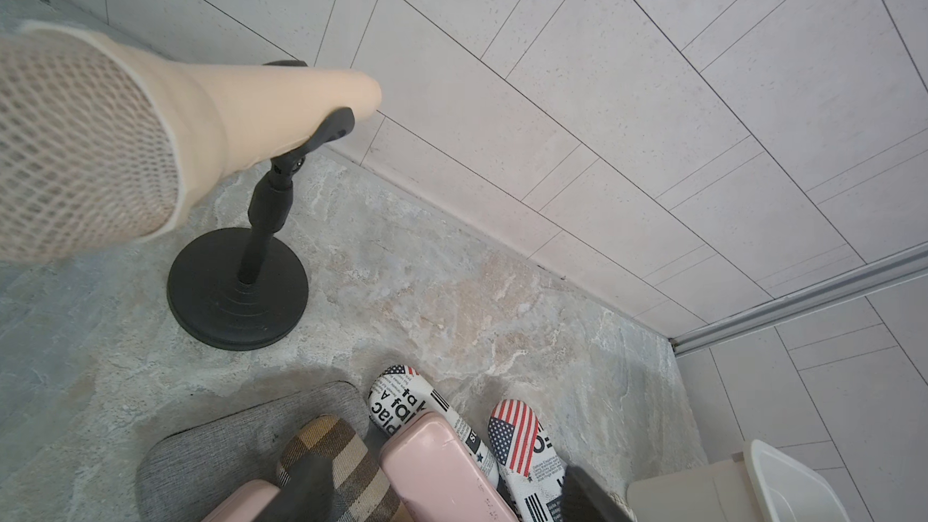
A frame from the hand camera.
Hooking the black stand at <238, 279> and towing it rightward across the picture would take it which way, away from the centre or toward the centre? toward the centre
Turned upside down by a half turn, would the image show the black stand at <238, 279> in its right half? yes
